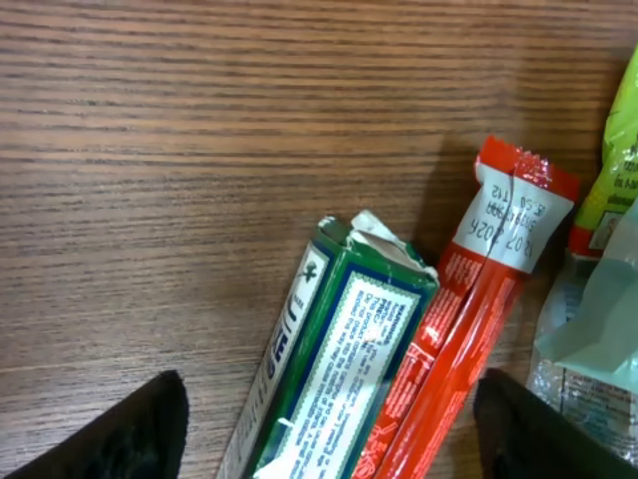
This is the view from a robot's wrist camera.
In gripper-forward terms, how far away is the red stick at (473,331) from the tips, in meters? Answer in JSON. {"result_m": 0.031}
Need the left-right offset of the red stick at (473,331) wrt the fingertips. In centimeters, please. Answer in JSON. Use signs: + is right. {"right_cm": 4.2}
